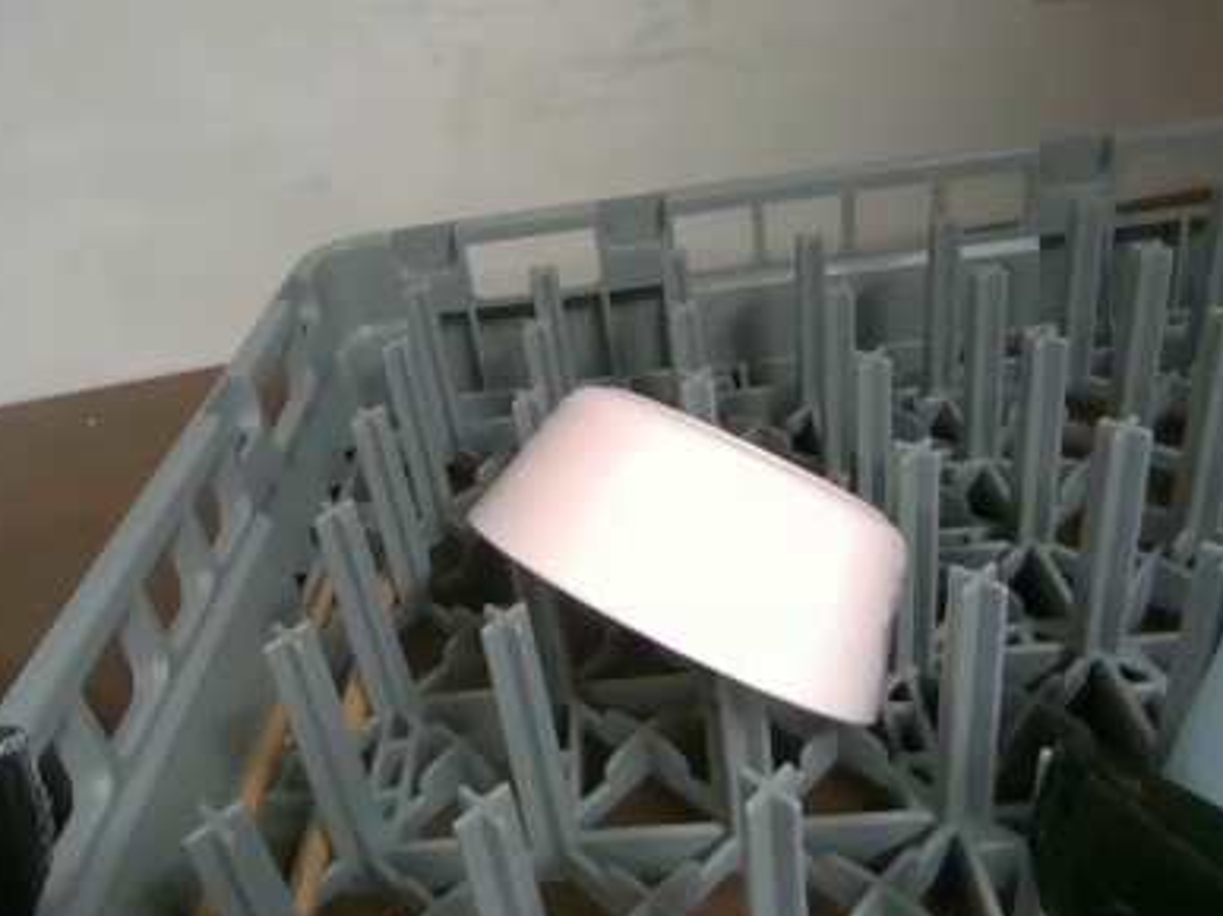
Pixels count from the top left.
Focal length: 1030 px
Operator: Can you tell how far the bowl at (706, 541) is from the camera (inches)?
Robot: 9.4
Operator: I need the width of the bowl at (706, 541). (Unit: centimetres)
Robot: 5.3
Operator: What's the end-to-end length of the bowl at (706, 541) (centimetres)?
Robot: 10.3
